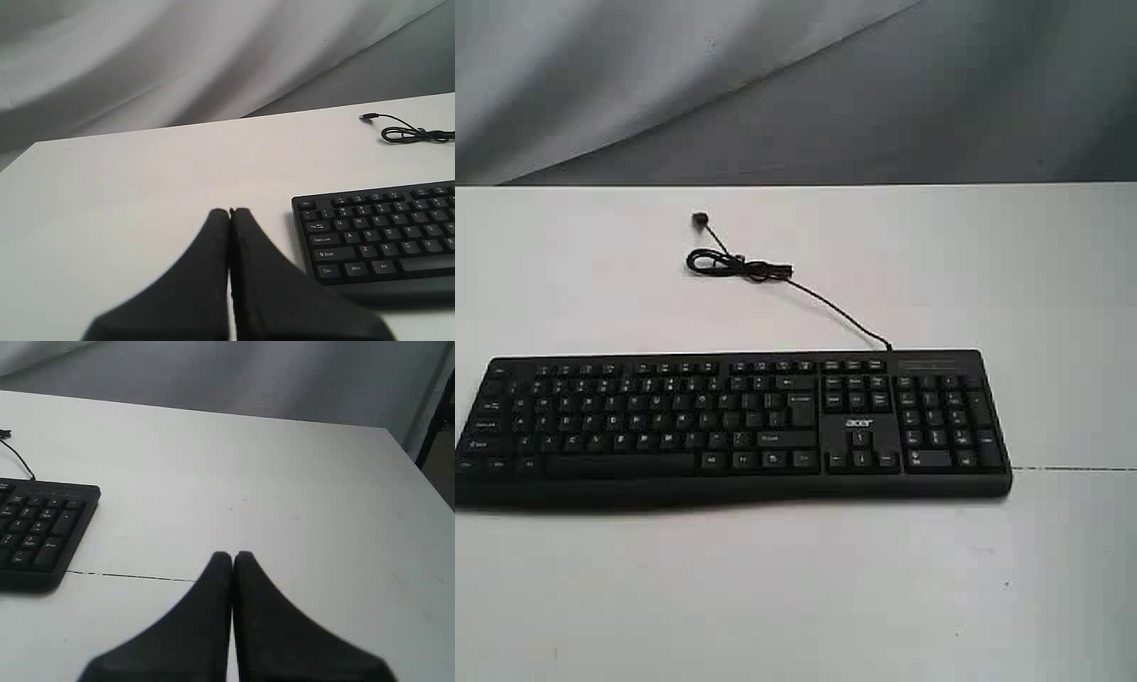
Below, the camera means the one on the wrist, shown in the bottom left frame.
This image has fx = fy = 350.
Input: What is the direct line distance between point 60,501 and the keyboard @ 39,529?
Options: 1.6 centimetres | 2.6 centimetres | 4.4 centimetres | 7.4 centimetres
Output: 4.4 centimetres
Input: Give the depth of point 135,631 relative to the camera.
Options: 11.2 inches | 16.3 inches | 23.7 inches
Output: 11.2 inches
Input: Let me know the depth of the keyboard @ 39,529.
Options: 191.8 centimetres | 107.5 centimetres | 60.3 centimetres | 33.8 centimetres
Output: 33.8 centimetres
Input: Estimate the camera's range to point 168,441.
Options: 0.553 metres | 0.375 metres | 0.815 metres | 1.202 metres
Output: 0.553 metres
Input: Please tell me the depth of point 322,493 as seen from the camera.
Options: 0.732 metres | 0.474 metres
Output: 0.474 metres
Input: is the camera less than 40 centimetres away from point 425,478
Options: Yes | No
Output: No
